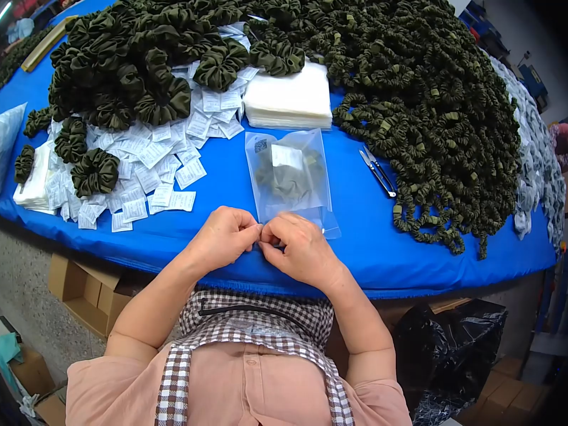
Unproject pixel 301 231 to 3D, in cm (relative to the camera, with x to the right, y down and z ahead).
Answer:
(2.0, 2.1, 25.8)

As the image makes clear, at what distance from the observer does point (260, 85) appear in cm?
33.2

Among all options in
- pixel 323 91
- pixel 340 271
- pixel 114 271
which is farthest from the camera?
pixel 114 271

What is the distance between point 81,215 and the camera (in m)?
0.275

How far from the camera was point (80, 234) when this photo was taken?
28.2 centimetres

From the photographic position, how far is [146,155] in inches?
11.14

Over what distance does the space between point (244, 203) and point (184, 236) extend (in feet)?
0.352

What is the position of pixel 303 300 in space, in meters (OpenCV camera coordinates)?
(0.050, 0.214, 0.505)

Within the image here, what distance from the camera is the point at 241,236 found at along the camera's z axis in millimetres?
260

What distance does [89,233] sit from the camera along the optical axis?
0.936 feet

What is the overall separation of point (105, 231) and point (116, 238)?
0.108 ft

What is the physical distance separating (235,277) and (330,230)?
160mm

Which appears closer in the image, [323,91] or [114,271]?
[323,91]

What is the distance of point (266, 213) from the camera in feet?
0.986

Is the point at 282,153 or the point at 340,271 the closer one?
the point at 340,271

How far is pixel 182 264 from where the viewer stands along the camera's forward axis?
0.751 ft

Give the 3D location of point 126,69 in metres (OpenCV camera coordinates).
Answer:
(-0.222, -0.211, 0.203)

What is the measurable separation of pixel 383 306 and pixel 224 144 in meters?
0.719

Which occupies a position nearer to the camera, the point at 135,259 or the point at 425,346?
the point at 135,259

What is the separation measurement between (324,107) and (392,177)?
174mm

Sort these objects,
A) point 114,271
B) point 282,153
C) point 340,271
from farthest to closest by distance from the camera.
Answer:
point 114,271, point 282,153, point 340,271

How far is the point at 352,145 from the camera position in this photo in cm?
37.1

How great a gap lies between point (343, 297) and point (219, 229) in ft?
0.595
